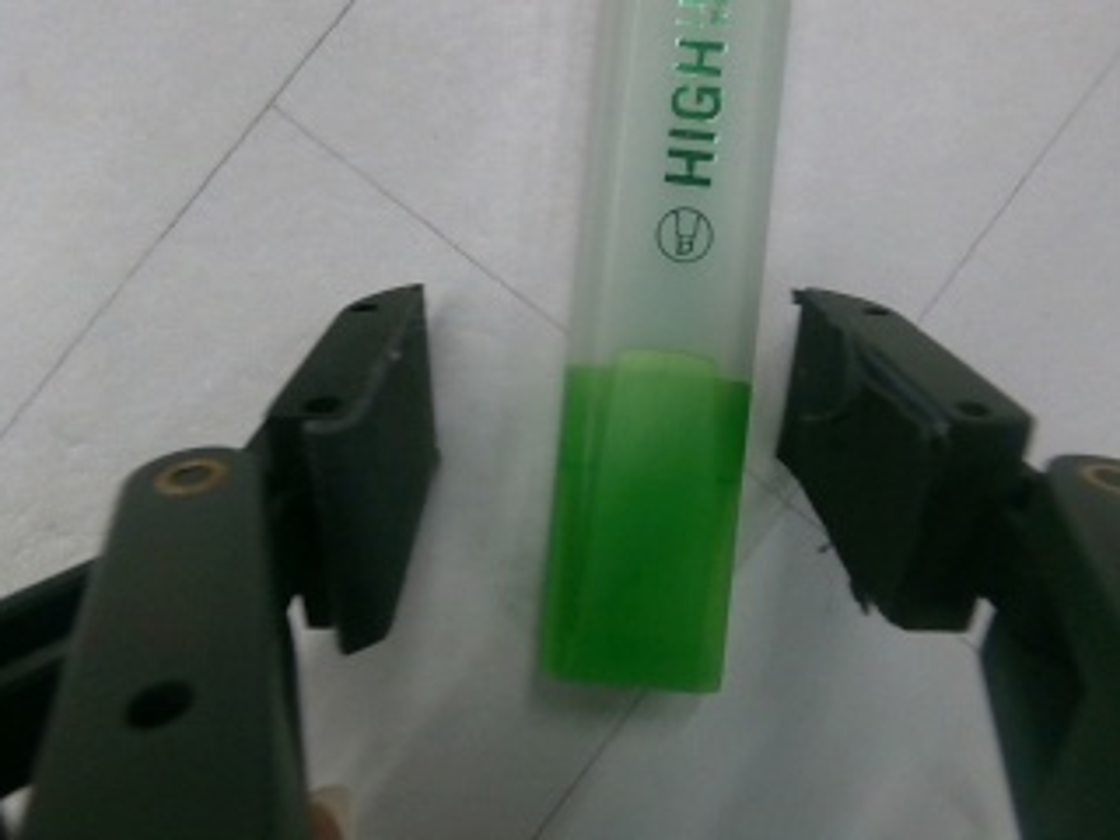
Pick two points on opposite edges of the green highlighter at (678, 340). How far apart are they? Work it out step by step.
True size ~ 2.3 cm
Edge pixels: (573, 330), (751, 347)
Apparent size = sqrt((751 - 573)**2 + (347 - 330)**2) = 179 px
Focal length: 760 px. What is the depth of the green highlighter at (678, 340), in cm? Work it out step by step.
Distance from the camera = focal length * true size / apparent size = 760 * 2.3 / 179 = 9.8 cm
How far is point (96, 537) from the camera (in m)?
0.107
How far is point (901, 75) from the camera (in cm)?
10.9
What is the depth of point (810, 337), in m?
0.091
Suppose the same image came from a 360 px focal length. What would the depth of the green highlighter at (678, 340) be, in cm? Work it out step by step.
Distance from the camera = focal length * true size / apparent size = 360 * 2.3 / 179 = 4.6 cm
